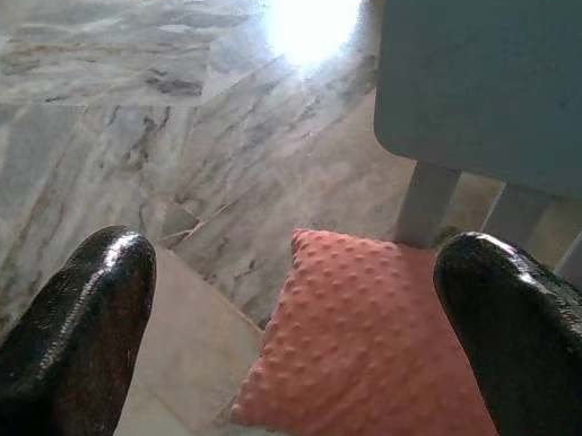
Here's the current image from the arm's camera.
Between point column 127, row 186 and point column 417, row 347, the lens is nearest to point column 417, row 347.
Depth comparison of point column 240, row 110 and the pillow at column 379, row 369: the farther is point column 240, row 110.
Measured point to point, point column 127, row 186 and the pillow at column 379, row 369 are 0.81 m apart.
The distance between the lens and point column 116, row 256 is 0.08 m.
